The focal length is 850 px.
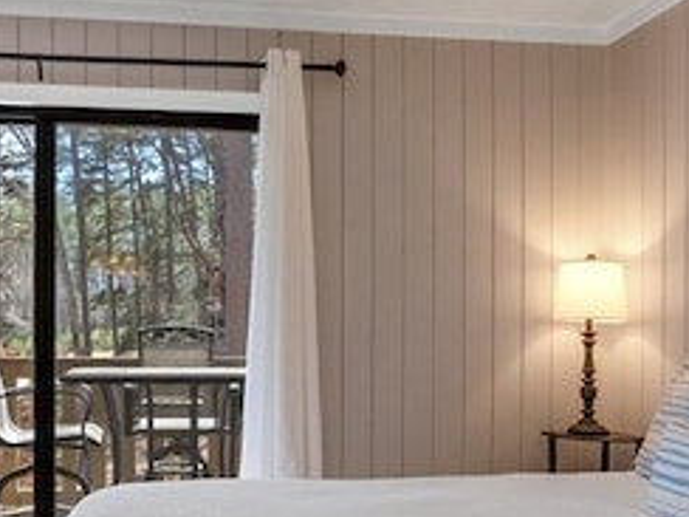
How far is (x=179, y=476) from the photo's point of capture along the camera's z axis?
3.60m

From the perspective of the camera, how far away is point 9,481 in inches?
136

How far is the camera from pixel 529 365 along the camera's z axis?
12.5 ft

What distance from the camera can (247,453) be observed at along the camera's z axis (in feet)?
11.2

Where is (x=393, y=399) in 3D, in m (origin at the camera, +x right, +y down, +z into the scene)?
(0.19, 0.61, 3.64)

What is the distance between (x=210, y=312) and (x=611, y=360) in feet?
5.73

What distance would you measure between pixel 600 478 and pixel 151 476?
6.09 ft

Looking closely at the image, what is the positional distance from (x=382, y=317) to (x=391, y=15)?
4.12ft

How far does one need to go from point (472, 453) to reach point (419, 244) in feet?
3.04

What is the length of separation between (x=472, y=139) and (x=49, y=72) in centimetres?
179

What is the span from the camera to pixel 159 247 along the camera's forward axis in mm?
3599

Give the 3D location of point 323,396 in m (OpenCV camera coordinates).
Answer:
(-0.10, 0.59, 3.55)

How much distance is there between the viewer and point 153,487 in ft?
7.59

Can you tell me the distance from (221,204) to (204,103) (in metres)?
0.43

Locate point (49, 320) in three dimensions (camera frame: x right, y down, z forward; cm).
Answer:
(-124, 26, 340)

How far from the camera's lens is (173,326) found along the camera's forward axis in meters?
3.60

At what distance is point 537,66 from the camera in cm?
393

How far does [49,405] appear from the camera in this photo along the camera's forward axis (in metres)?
3.40
